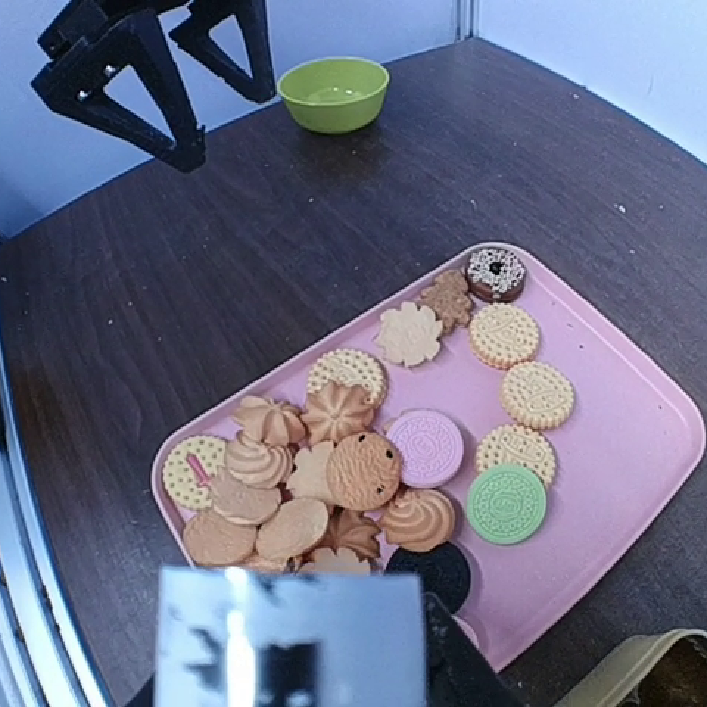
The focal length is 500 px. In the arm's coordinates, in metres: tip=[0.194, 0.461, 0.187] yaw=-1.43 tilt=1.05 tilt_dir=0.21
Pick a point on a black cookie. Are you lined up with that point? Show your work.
Black cookie: at (444, 570)
Spot straight below the gripper: (323, 617)
Gap right in the image ≈ 0.041 m
Gap up in the image ≈ 0.036 m
Image right, in the arm's axes = (cos(yaw), sin(yaw)) = (cos(-1.43), sin(-1.43)) = (0.140, -0.990)
Image up, in the arm's axes = (-sin(yaw), cos(yaw)) = (0.990, 0.140)
Move = gap right × image right + gap up × image up = 0.041 × (0.140, -0.990) + 0.036 × (0.990, 0.140) = (0.041, -0.036) m
New position = tip + move = (0.194, 0.461) + (0.041, -0.036) = (0.235, 0.425) m
Length of the move = √(0.041² + (-0.036)²) = 0.055 m
Lined up (within 0.02 m)? 0.055 ≥ 0.02, so no
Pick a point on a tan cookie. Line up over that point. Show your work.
Tan cookie: at (538, 396)
Spot straight below the gripper: (323, 617)
Gap right in the image ≈ 0.111 m
Gap up in the image ≈ 0.130 m
Image right, in the arm's axes = (cos(yaw), sin(yaw)) = (cos(-1.43), sin(-1.43)) = (0.140, -0.990)
Image up, in the arm's axes = (-sin(yaw), cos(yaw)) = (0.990, 0.140)
Move = gap right × image right + gap up × image up = 0.111 × (0.140, -0.990) + 0.130 × (0.990, 0.140) = (0.144, -0.092) m
New position = tip + move = (0.194, 0.461) + (0.144, -0.092) = (0.338, 0.369) m
Length of the move = √(0.144² + (-0.092)²) = 0.171 m
Already lined up (within 0.02 m)? 0.171 ≥ 0.02, so no
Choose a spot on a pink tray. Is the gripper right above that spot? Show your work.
Pink tray: at (629, 445)
Spot straight below the gripper: (323, 617)
Gap right in the image ≈ 0.171 m
Gap up in the image ≈ 0.095 m
Image right, in the arm's axes = (cos(yaw), sin(yaw)) = (cos(-1.43), sin(-1.43)) = (0.140, -0.990)
Image up, in the arm's axes = (-sin(yaw), cos(yaw)) = (0.990, 0.140)
Move = gap right × image right + gap up × image up = 0.171 × (0.140, -0.990) + 0.095 × (0.990, 0.140) = (0.118, -0.156) m
New position = tip + move = (0.194, 0.461) + (0.118, -0.156) = (0.312, 0.305) m
Length of the move = √(0.118² + (-0.156)²) = 0.196 m
Lined up (within 0.02 m)? 0.196 ≥ 0.02, so no
